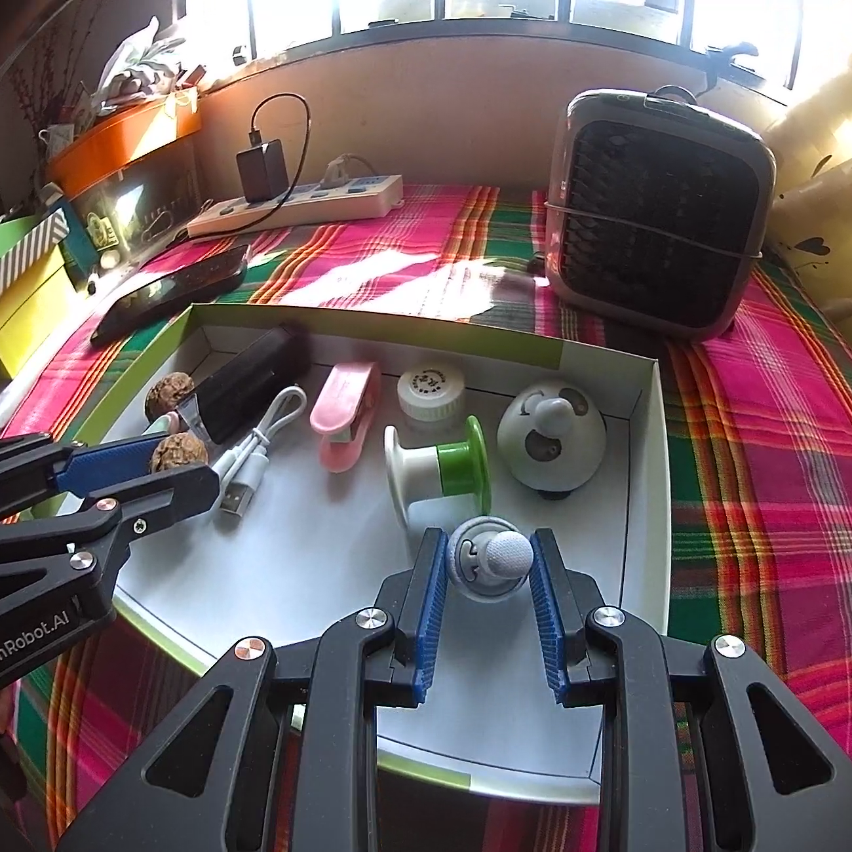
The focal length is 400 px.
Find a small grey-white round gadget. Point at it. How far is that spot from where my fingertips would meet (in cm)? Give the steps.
Where the fingertips would meet: at (487, 551), depth ≈ 12.9 cm
Small grey-white round gadget: at (488, 554), depth ≈ 9.9 cm
Ahead = object depth − fingertip depth = 9.9 − 12.9 = -3.0 cm
Right of the fingertips ≈ 0.0 cm
Down from the fingertips ≈ -0.8 cm
Straight-line distance = √(ahead² + right² + down²) = √((-3.0)² + 0.0² + (-0.8)²) = 3.1 cm
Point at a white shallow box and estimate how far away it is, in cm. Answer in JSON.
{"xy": [314, 548], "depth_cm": 12.8}
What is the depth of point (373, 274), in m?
0.244
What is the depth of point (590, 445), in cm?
14.1
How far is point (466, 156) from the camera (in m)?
0.386
